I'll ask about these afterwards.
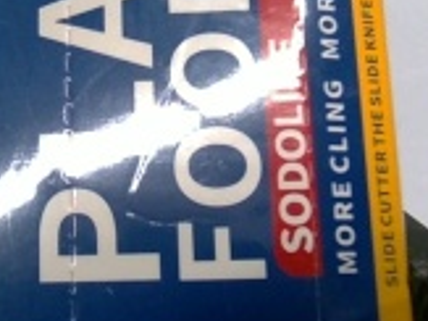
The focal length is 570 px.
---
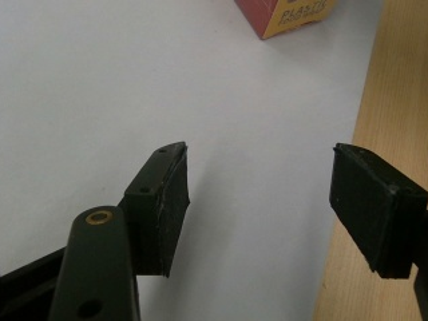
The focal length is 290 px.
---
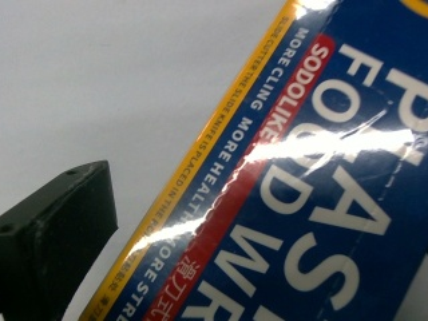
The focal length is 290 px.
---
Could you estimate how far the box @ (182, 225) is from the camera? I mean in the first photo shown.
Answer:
around 7.4 centimeters
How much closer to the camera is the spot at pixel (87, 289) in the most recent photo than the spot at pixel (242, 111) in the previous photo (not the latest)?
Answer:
6.2 centimeters
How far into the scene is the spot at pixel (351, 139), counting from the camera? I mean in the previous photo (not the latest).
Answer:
around 17.2 centimeters
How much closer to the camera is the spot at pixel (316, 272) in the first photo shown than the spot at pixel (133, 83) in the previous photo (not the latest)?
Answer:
8.8 centimeters
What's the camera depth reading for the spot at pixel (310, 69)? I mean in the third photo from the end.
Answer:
around 8.0 centimeters
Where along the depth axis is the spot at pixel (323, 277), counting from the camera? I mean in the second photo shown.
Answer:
around 15.6 centimeters
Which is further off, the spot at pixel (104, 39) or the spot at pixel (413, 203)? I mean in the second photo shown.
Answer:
the spot at pixel (104, 39)
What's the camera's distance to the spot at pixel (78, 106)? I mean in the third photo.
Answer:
around 13.4 centimeters
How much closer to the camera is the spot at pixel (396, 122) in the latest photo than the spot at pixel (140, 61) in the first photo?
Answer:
2.1 centimeters
